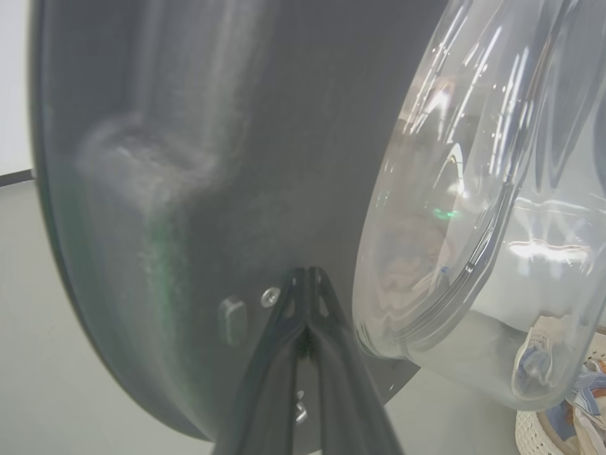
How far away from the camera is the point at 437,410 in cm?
49.7

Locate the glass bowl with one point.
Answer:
(480, 221)

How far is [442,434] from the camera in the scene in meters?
0.47

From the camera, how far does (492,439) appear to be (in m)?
0.46

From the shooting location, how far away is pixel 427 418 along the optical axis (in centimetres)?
48.8

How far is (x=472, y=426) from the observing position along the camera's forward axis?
18.83 inches
